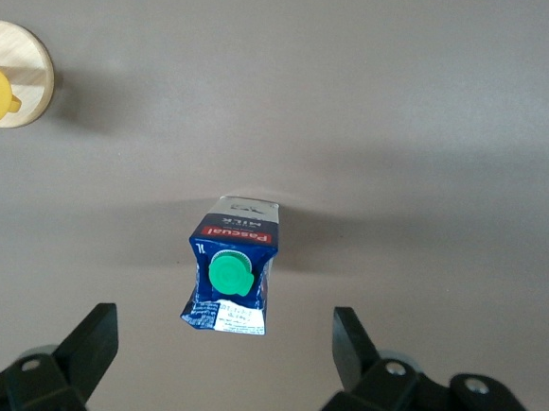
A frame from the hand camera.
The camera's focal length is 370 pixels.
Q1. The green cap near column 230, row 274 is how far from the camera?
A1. Somewhere near 0.278m.

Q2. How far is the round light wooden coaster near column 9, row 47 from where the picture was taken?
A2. Approximately 0.451m.

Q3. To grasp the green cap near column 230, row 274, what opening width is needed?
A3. I'd put it at 0.033m.

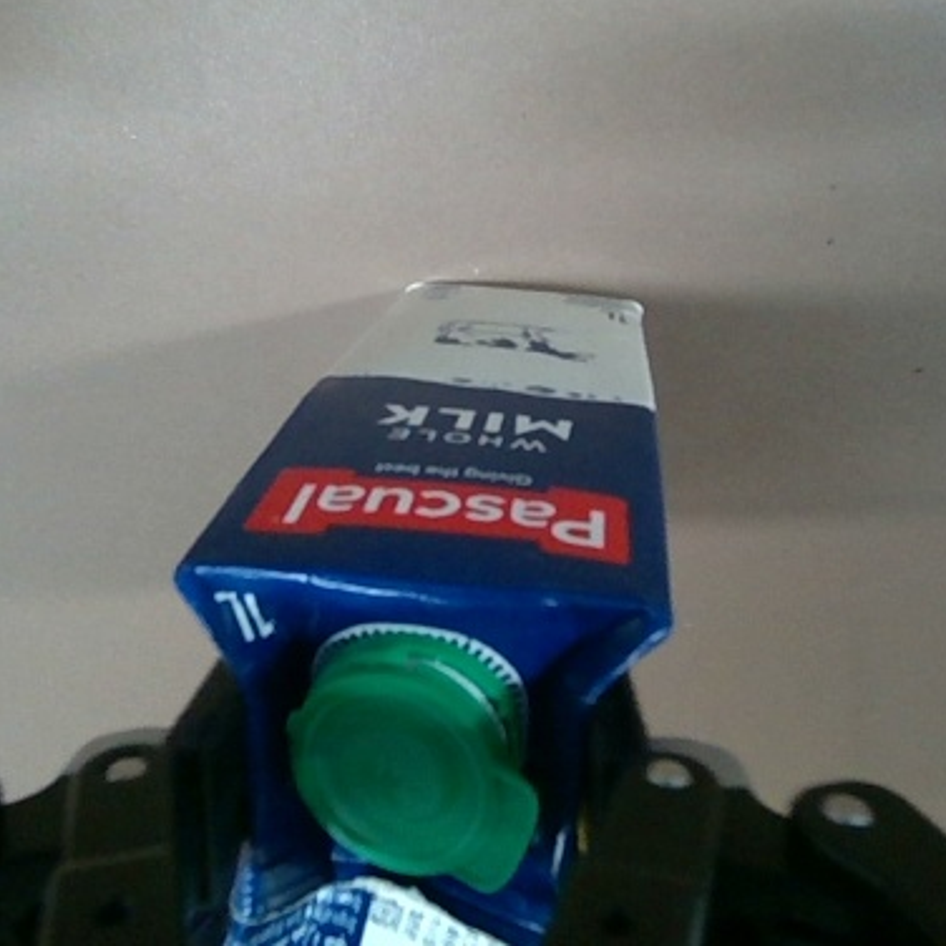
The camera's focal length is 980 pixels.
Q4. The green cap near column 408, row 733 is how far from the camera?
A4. Somewhere near 0.122m.

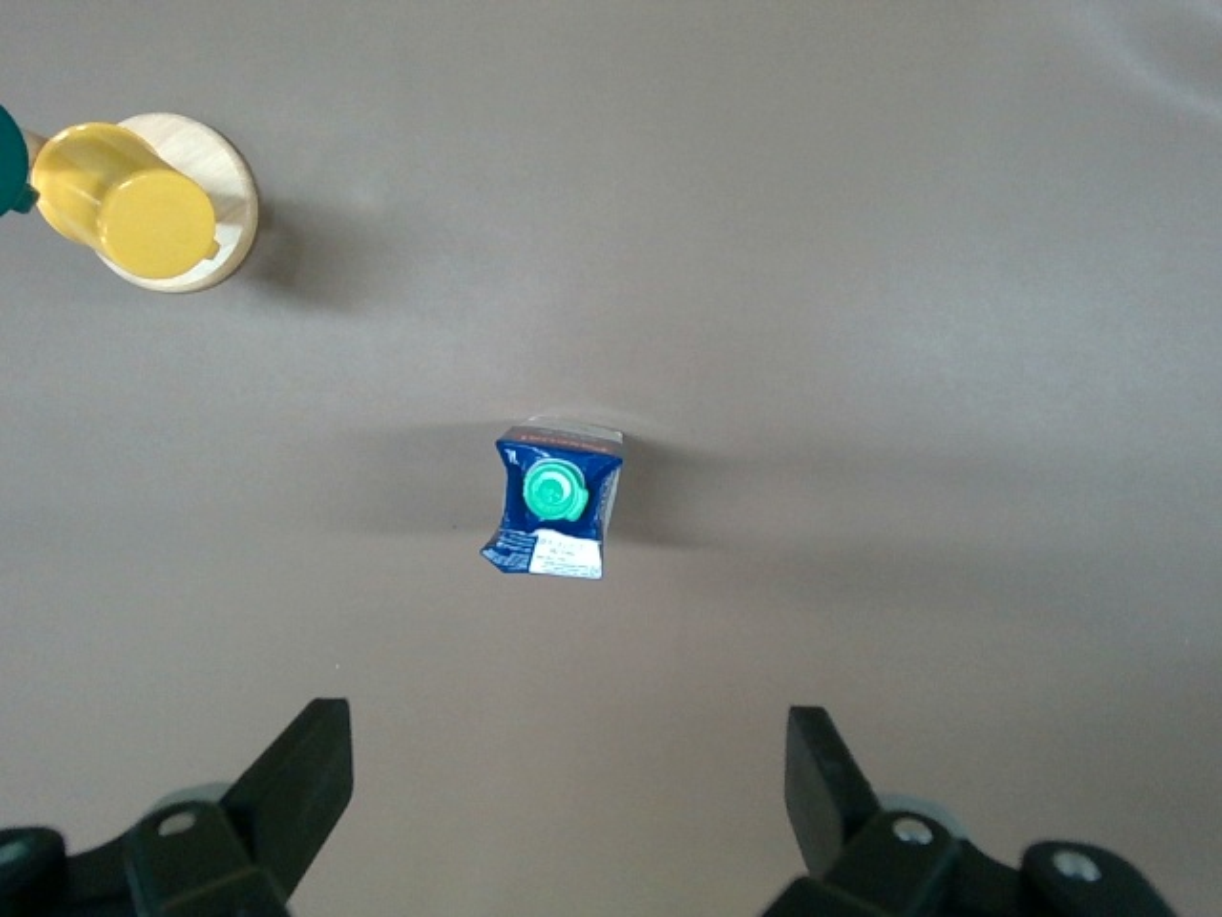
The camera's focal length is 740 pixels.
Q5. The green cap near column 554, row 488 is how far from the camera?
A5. Somewhere near 0.397m.

